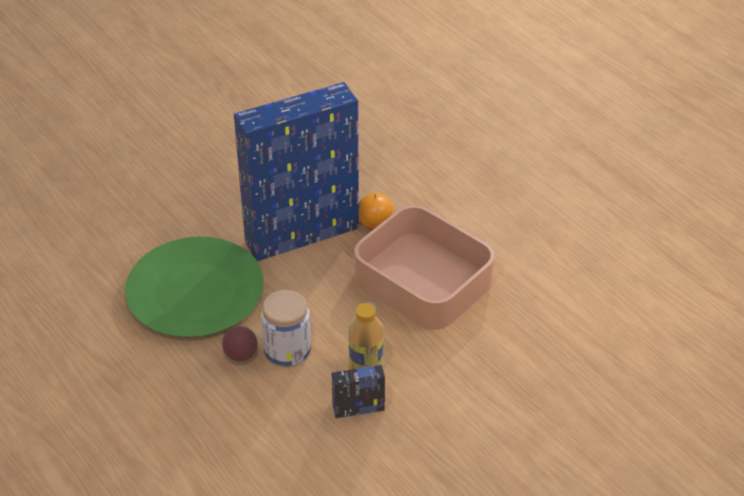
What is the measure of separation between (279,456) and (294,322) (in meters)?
0.209

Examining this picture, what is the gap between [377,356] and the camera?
2.109m

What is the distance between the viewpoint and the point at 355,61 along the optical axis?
2734 mm

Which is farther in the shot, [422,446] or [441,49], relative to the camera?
[441,49]

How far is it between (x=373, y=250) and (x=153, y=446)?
0.521 metres

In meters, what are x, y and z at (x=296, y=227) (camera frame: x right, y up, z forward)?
(-0.130, 0.035, 2.316)

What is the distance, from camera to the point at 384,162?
251.5 cm

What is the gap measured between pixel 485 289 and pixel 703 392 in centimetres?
39.4

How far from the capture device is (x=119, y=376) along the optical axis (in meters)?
2.148

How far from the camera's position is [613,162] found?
99.09 inches

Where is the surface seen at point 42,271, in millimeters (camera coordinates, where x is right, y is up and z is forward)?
(-564, -40, 2312)

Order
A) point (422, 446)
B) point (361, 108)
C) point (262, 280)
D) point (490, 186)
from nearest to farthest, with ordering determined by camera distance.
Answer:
point (422, 446) < point (262, 280) < point (490, 186) < point (361, 108)

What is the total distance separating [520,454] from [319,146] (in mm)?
595

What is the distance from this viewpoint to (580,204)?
243.6 cm

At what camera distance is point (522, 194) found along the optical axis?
8.047 ft

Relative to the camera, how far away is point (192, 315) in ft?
7.332

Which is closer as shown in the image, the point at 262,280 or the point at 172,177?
the point at 262,280

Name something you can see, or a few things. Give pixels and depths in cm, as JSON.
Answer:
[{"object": "box", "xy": [298, 170], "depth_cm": 222.9}]
